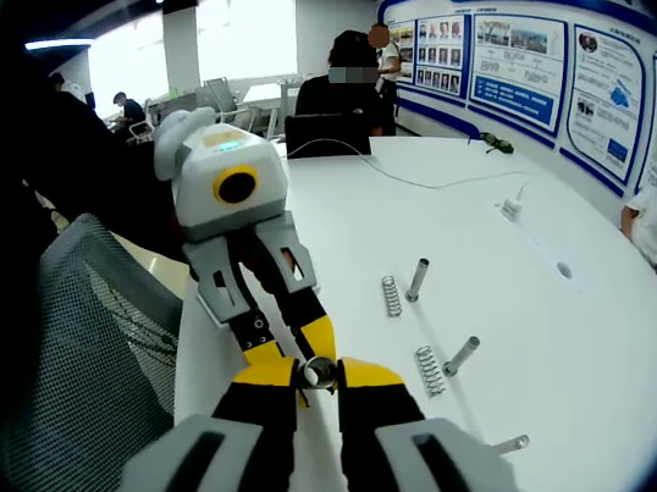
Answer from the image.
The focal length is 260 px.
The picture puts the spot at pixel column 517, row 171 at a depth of 0.66 m.
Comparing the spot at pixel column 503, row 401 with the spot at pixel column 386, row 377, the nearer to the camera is the spot at pixel column 386, row 377.
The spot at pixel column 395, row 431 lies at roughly 0.05 m from the camera.
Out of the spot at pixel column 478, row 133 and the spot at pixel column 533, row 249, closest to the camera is the spot at pixel column 533, row 249.
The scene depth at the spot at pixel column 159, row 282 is 0.26 m.
